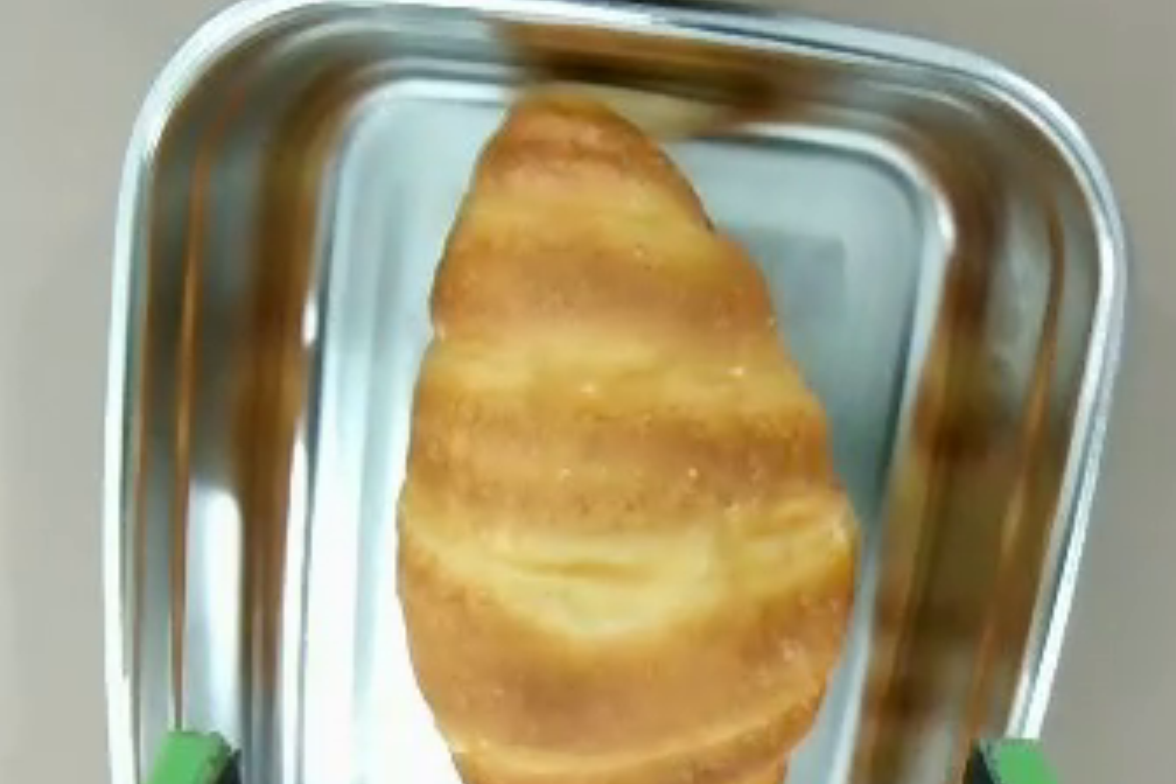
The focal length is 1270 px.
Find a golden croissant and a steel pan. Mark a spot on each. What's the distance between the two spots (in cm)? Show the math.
Golden croissant: at (621, 519), depth ≈ 16.7 cm
Steel pan: at (155, 572), depth ≈ 17.3 cm
Gap in the image plane ≈ 6.8 cm
Depth gap = 17.3 − 16.7 = 0.6 cm
Total distance = √(gap in the image plane² + depth gap²) = √(6.8² + 0.6²) = 6.8 cm
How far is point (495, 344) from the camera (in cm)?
17.3
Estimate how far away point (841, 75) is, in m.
0.16
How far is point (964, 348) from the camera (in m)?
0.20
